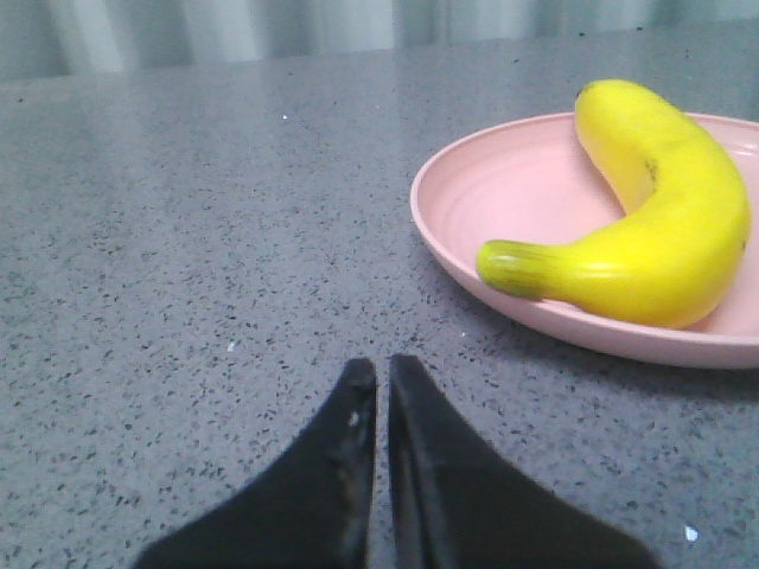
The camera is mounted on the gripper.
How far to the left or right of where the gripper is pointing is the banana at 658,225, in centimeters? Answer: right by 9.5 centimeters
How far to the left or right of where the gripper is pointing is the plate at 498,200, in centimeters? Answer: right by 6.4 centimeters
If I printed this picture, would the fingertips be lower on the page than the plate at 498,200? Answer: yes
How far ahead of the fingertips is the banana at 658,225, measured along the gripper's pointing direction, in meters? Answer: 0.090 meters
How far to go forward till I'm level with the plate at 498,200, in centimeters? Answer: 19.4 centimeters
